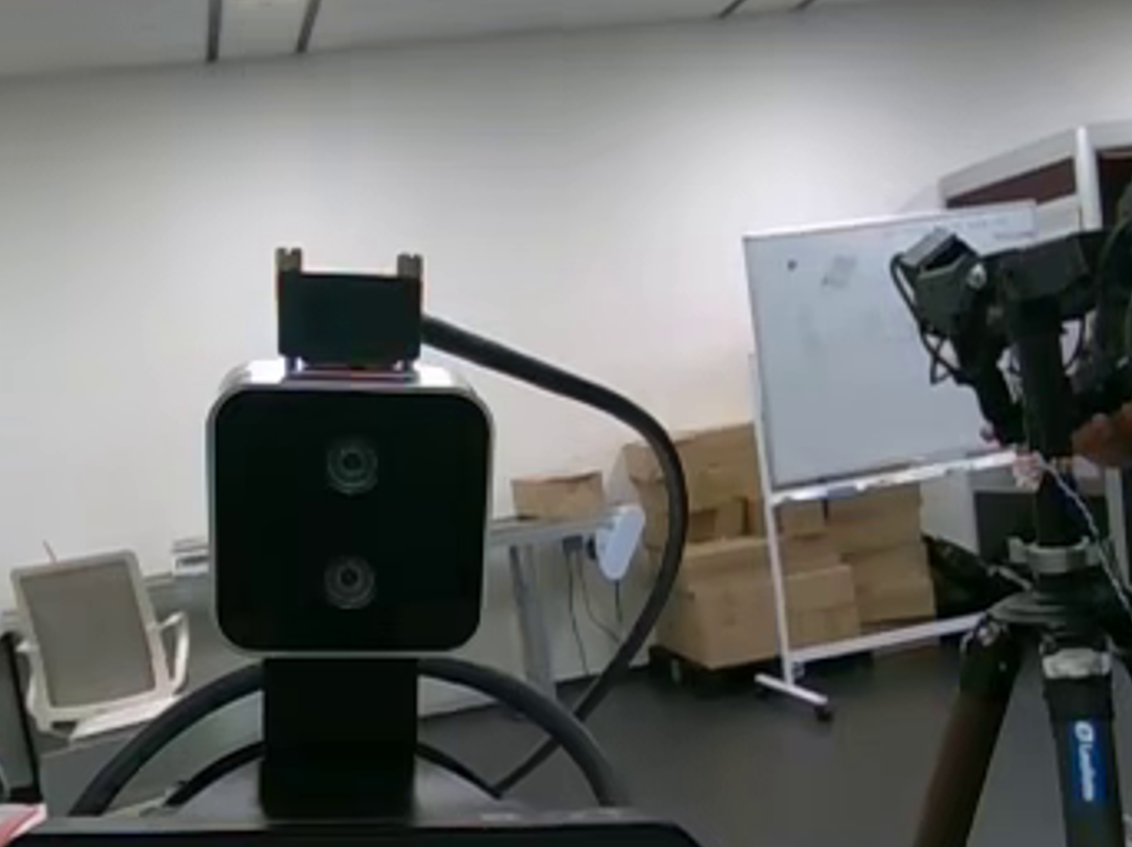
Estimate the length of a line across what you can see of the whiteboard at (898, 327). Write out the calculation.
True size ≈ 85.5 cm
Endpoints: (886, 221), (914, 461)
Apparent size = √((914 - 886)² + (461 - 221)²) = 242 px
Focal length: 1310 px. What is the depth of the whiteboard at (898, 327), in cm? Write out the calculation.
Distance from the camera = focal length × true size / apparent size = 1310 × 85.5 / 242 = 462.8 cm
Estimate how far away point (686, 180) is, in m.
5.008
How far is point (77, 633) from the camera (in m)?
4.181
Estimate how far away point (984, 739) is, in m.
1.086
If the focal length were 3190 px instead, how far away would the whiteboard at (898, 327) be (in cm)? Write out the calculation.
Distance from the camera = focal length × true size / apparent size = 3190 × 85.5 / 242 = 1127.0 cm
